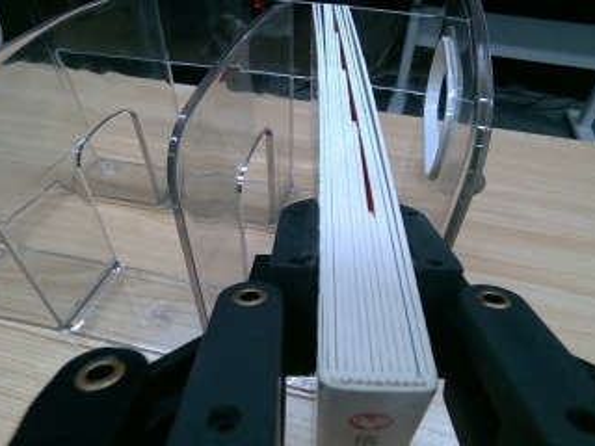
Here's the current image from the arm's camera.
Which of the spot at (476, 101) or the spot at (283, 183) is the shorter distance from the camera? The spot at (476, 101).
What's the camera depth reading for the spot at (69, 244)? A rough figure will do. Approximately 19 centimetres.
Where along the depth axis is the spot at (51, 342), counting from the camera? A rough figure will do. Approximately 20 centimetres.
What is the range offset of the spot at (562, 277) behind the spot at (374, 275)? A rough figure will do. Approximately 16 centimetres.
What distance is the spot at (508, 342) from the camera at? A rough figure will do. Approximately 6 centimetres.
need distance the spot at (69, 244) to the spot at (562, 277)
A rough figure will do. Approximately 27 centimetres.
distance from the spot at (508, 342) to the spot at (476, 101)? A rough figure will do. Approximately 6 centimetres.
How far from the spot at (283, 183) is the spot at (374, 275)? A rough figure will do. Approximately 19 centimetres.
